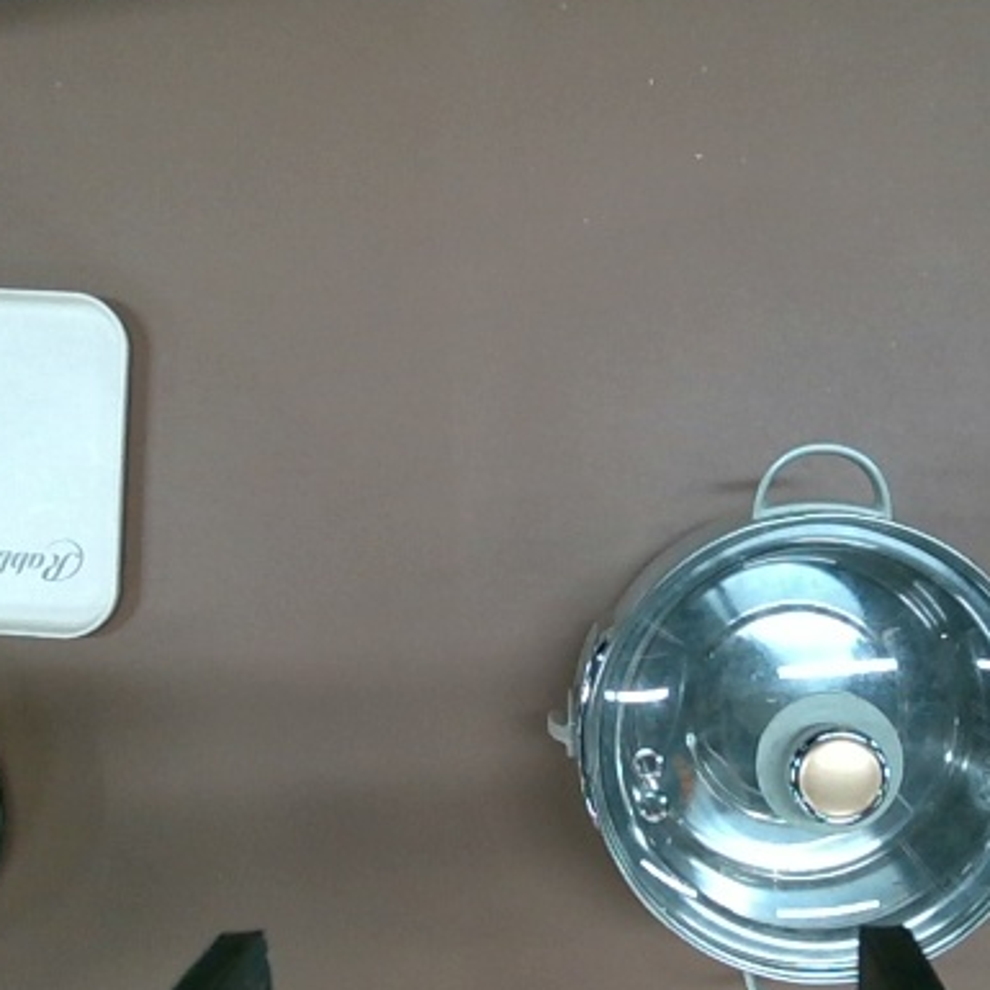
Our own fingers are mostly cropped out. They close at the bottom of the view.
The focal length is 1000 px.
[request] What is the distance between the camera and the pot seen at (826, 767)?
a) 0.467m
b) 0.263m
[reply] a
[request] The pot seen at (826, 767): left or right of the hand?
a) left
b) right
[reply] b
